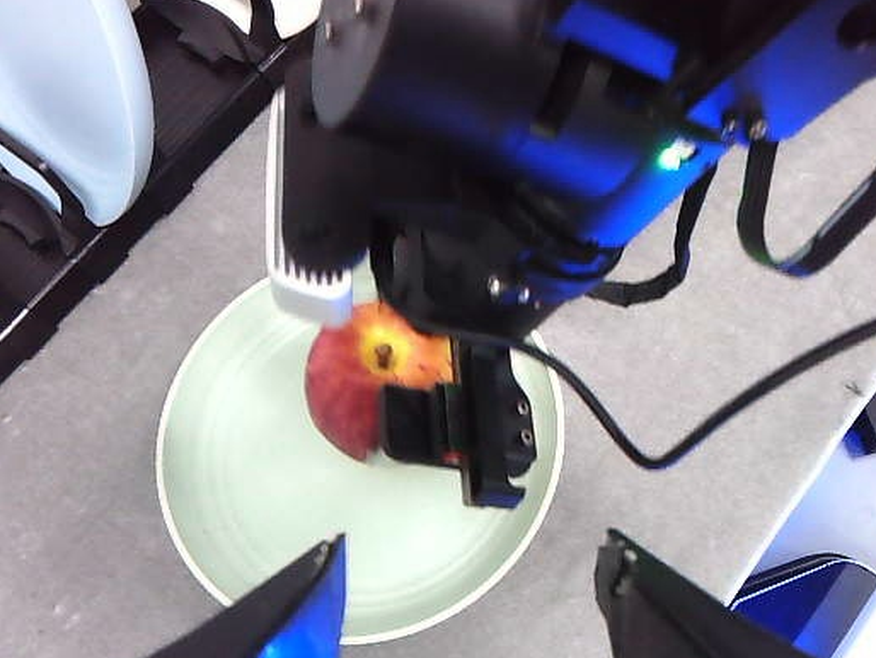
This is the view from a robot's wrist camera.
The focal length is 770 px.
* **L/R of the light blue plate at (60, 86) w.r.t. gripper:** left
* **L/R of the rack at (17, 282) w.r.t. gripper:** left
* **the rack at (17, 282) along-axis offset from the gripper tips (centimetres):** 33.0
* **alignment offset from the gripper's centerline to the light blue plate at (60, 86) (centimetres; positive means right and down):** [-22.5, -8.4]
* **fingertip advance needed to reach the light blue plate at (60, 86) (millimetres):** 349
